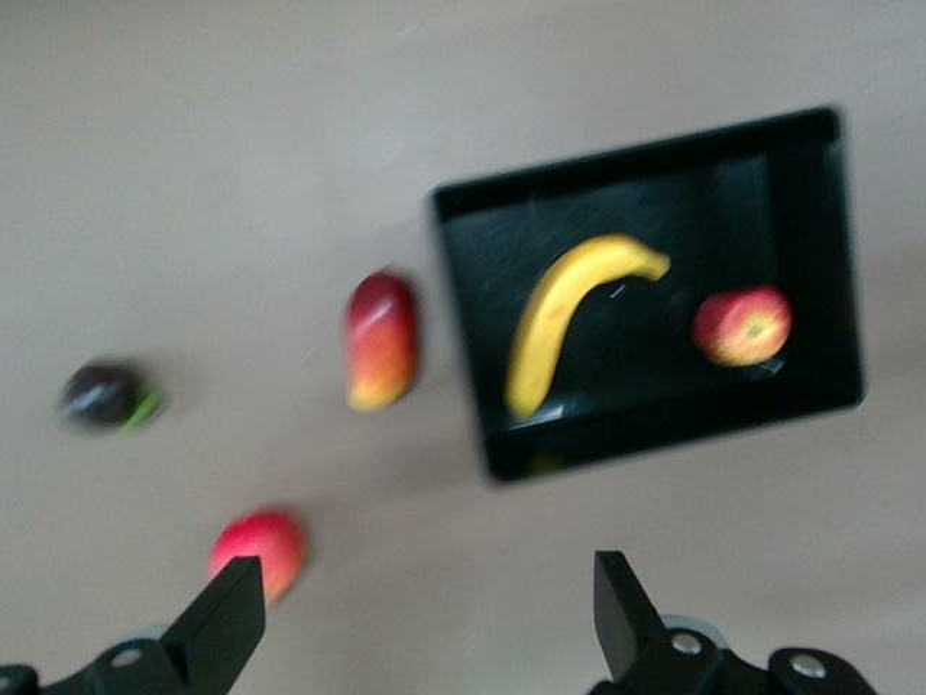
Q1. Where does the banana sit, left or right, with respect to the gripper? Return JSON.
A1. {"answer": "right"}

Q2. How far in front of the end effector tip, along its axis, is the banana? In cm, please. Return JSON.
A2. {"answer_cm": 33.7}

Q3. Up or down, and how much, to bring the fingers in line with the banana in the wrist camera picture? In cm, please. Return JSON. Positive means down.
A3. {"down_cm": -11.5}

